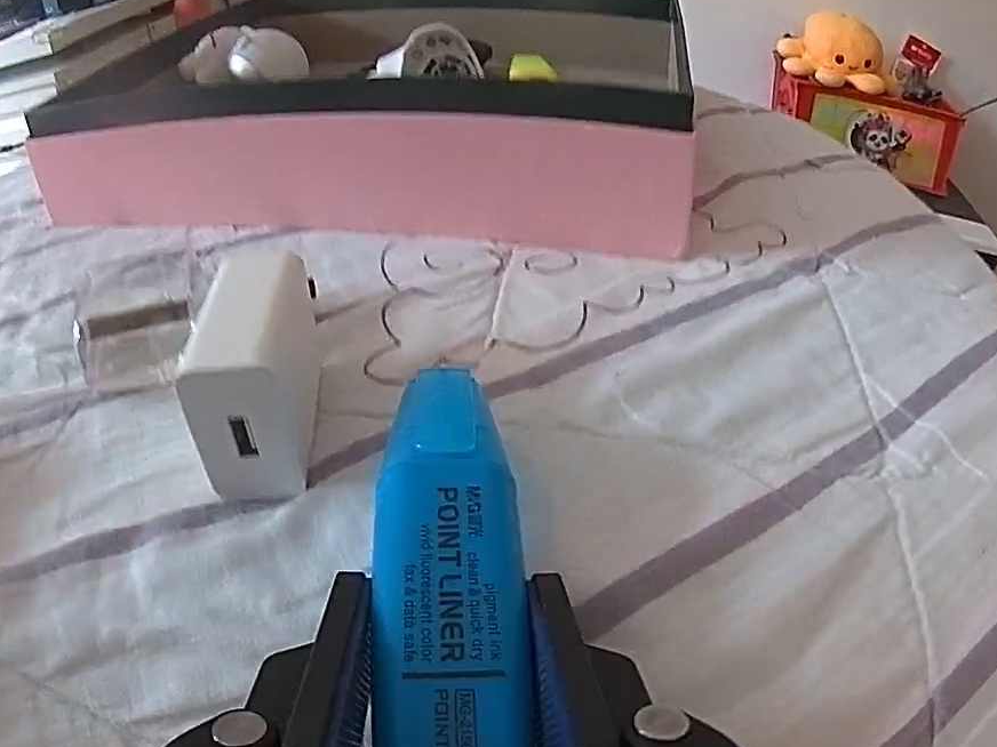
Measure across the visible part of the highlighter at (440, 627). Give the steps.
Actual span ≈ 2.3 cm
Edge pixels: (373, 628), (528, 626)
Apparent span = √((528 − 373)² + (628 − 626)²) = 155 px
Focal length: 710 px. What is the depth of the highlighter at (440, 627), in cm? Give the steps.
Distance = focal length × actual span / apparent span = 710 × 2.3 / 155 = 10.5 cm
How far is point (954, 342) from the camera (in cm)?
18.2
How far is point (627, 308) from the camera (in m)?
0.203
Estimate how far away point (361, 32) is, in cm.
41.7
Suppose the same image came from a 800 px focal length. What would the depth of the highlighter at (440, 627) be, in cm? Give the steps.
Distance = focal length × actual span / apparent span = 800 × 2.3 / 155 = 11.9 cm
